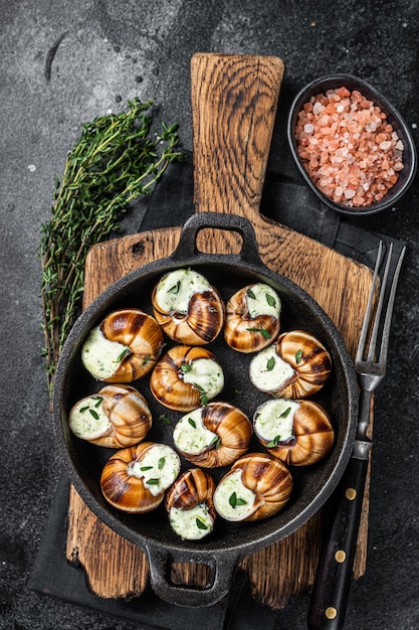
**how far is the snail shell seen at column 112, row 417 from the wooden cutting board seen at column 283, row 252 in real life
Give it in centimetres. Just the number.**
11.9

**Is the surface at column 322, row 48 nearer the camera than the fork tine seen at column 390, row 311, or is it the reverse?**
fork tine seen at column 390, row 311

**What's the range from the camera to the snail shell seen at column 112, row 417? Give it in centimetres. Just the number.**
47.3

**Distance between the surface at column 322, row 48 and the cutting board handle seen at column 233, row 128 please
Give it in centimetres. Just the number.**
9.8

